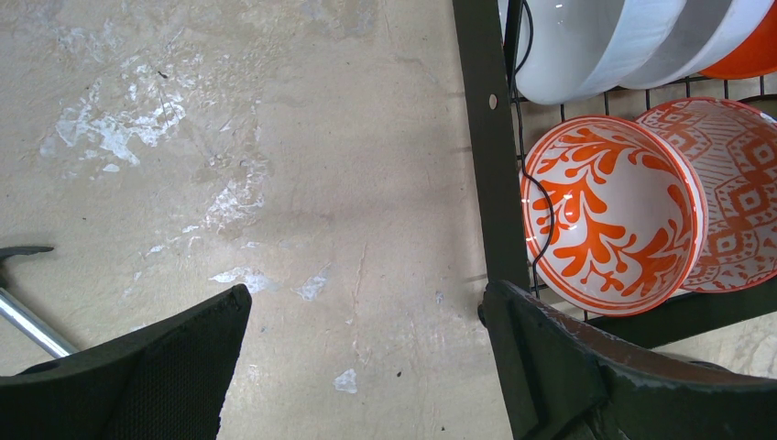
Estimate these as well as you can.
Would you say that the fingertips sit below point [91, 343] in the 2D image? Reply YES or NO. NO.
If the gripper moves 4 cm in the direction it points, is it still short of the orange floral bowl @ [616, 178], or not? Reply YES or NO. YES
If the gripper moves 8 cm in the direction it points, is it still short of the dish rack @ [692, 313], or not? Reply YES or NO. NO
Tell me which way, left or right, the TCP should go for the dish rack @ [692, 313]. To grasp the dish rack @ [692, 313], the jaws have to slide right.
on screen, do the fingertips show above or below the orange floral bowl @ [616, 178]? The fingertips appear below the orange floral bowl @ [616, 178] in the picture.
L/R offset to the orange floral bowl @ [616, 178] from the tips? Laterally, the orange floral bowl @ [616, 178] lies away from the gripper tips by 15.0 cm right.
